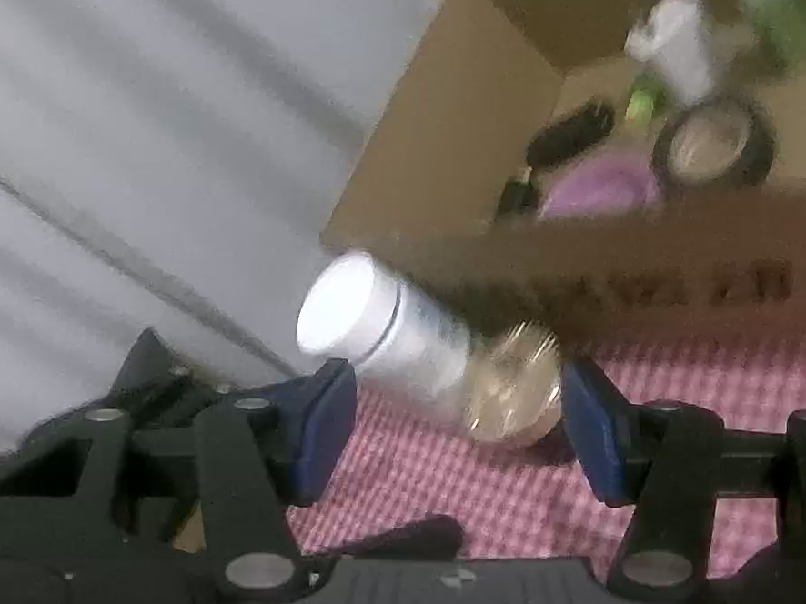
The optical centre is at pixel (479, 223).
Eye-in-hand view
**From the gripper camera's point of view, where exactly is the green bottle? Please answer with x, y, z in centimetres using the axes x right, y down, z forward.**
(16.3, -10.1, 30.4)

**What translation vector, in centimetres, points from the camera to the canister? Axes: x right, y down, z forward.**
(-3.8, 4.8, 30.0)

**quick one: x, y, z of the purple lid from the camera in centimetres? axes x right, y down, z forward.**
(7.9, -1.3, 37.1)

